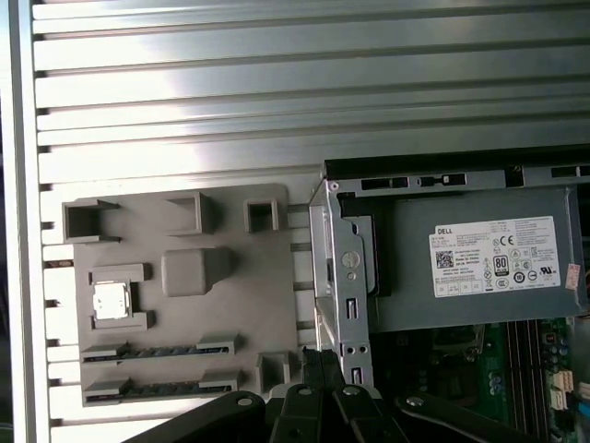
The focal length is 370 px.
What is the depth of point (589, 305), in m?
0.218
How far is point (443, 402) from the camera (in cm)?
10.3
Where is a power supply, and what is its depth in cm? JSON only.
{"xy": [480, 268], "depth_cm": 21.7}
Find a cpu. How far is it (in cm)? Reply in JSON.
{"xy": [110, 299], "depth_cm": 35.1}
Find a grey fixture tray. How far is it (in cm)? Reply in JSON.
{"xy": [230, 305], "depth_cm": 36.6}
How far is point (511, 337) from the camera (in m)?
0.353
